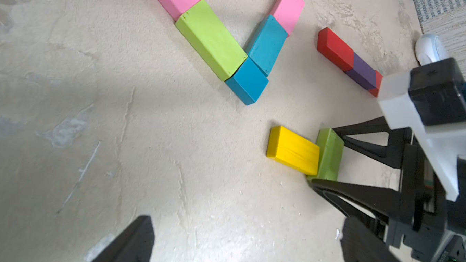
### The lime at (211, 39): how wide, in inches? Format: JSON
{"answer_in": 1.2}

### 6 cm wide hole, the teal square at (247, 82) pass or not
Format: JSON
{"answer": true}

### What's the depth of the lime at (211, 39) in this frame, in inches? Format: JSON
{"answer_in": 7.4}

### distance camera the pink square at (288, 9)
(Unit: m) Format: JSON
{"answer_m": 0.261}

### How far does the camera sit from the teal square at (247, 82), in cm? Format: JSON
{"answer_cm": 20.2}

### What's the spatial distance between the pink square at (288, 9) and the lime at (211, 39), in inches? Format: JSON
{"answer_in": 4.6}

